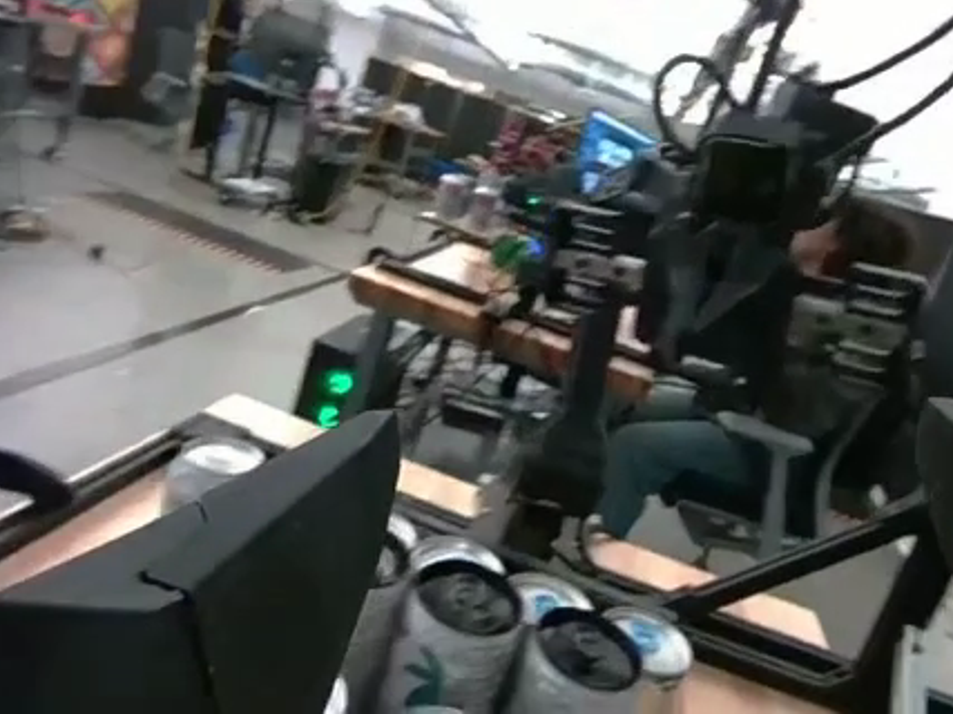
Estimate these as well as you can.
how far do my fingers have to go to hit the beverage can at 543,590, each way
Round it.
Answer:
left 3 centimeters, then down 23 centimeters, then forward 24 centimeters
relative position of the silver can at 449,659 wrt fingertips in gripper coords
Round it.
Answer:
left 7 centimeters, then down 20 centimeters, then forward 15 centimeters
